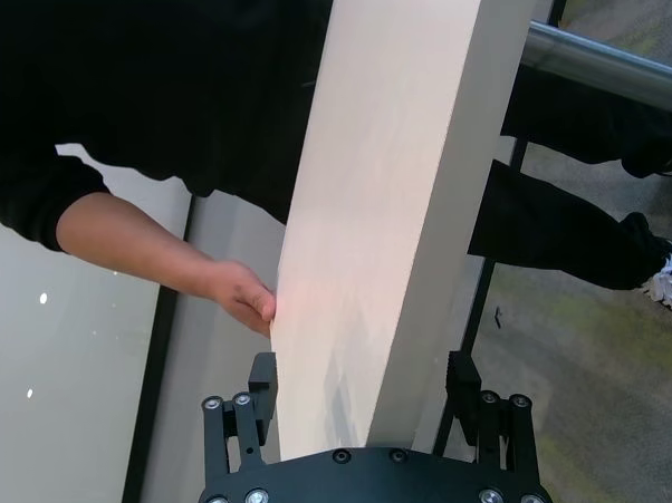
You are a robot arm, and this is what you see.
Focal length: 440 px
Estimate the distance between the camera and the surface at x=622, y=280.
The depth is 800 mm.
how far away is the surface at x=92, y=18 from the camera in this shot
Around 470 mm.
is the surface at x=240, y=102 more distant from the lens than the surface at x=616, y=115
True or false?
false
